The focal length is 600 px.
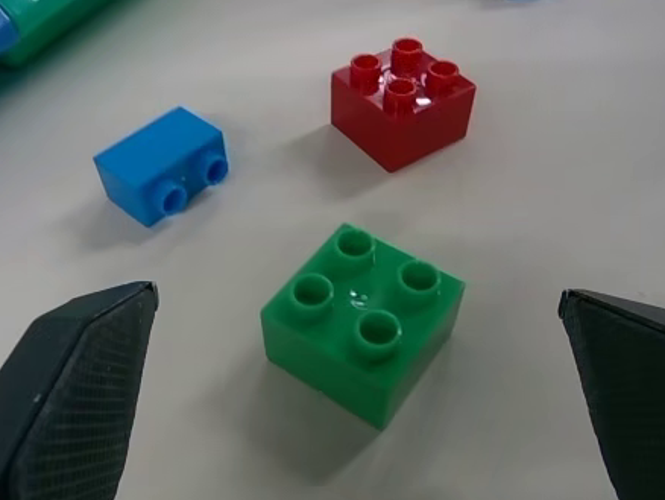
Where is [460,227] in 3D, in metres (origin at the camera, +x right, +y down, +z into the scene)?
(0.034, -0.006, 0.161)

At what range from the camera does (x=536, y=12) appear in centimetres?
23.4

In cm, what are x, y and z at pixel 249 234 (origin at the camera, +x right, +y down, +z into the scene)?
(-2.2, -0.4, 16.1)

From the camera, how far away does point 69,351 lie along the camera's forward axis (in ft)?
0.23

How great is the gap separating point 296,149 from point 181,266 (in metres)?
0.06

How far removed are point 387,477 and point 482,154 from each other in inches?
4.10

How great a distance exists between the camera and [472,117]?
0.633 ft

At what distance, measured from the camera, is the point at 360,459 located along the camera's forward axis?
0.12 metres

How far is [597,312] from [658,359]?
0.02 m

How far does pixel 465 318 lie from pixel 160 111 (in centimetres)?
12.4

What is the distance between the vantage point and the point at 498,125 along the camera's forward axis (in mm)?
190

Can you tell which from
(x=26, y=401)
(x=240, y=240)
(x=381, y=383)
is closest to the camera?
(x=26, y=401)

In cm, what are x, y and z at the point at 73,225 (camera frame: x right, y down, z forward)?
(-7.2, -0.7, 16.5)

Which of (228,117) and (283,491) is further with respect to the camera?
(228,117)

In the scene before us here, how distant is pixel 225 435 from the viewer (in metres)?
0.12

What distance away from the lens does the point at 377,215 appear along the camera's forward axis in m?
0.17

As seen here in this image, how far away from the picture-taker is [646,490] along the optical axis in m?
0.08

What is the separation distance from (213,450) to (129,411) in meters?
0.04

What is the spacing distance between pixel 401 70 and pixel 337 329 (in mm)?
95

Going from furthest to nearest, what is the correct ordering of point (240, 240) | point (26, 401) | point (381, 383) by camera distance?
point (240, 240) → point (381, 383) → point (26, 401)

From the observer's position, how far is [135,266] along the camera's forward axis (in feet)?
0.51

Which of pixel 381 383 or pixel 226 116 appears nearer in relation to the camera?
pixel 381 383
